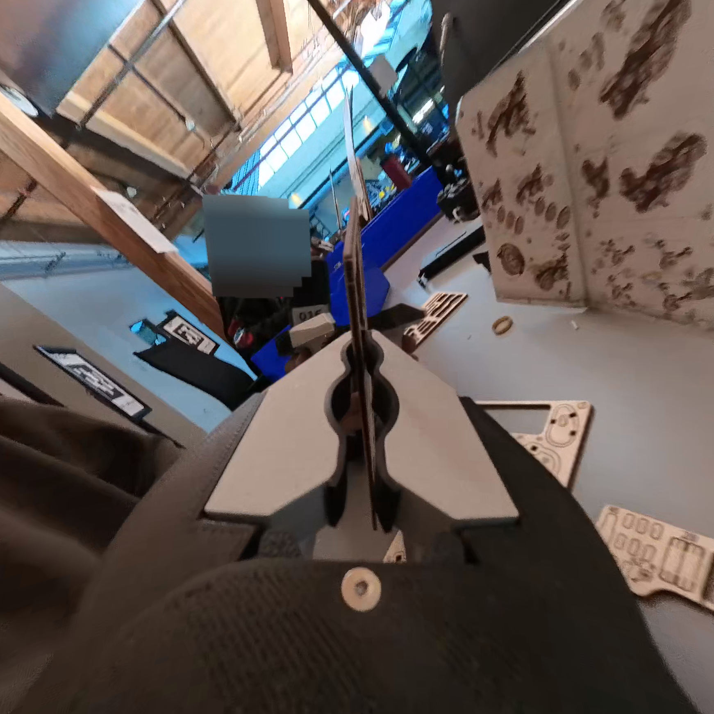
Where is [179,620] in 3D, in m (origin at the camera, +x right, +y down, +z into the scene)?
(-0.025, 0.037, 0.047)

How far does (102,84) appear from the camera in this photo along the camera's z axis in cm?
330.3

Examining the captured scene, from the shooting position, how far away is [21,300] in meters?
3.488

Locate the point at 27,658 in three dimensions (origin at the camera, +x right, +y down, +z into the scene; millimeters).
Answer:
(-206, 190, 209)

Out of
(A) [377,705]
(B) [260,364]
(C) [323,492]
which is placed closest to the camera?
(A) [377,705]

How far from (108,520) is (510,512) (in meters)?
0.383

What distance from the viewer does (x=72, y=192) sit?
69.82 inches

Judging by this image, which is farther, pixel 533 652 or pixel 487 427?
pixel 487 427

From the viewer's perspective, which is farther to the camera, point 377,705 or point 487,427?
point 487,427

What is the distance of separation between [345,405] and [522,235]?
0.743 feet

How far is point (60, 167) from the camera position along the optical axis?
5.645 ft

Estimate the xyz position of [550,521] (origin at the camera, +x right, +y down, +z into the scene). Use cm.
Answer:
(3.7, 3.2, 6.2)

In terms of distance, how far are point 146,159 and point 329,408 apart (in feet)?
19.770

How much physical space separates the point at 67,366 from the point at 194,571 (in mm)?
1167

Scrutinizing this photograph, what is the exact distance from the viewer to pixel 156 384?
412.5 centimetres

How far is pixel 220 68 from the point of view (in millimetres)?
4443

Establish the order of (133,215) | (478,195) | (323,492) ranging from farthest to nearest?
1. (133,215)
2. (478,195)
3. (323,492)

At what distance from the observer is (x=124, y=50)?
3.188 metres

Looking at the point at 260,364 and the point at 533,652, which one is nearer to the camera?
the point at 533,652

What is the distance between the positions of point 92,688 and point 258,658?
20 millimetres

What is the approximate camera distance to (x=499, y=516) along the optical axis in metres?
0.063

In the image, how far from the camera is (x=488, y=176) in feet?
0.841

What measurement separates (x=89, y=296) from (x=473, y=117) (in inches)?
210.22
